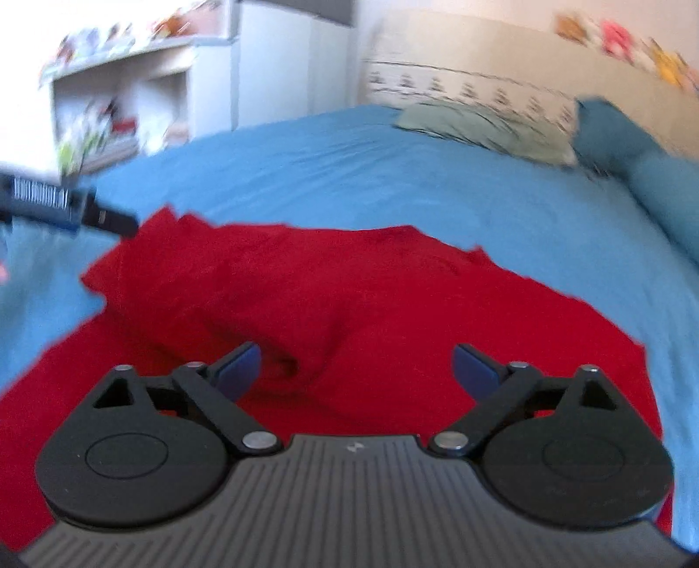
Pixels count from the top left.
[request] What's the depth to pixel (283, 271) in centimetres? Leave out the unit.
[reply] 26.4
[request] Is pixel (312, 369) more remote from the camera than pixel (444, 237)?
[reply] no
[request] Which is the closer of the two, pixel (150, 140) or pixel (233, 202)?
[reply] pixel (233, 202)
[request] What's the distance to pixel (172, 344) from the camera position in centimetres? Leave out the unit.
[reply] 18.8
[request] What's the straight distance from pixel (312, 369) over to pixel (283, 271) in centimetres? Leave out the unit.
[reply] 10.4
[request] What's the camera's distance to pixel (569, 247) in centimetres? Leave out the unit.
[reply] 37.9
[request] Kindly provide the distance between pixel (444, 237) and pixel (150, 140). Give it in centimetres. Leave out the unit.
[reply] 102.7
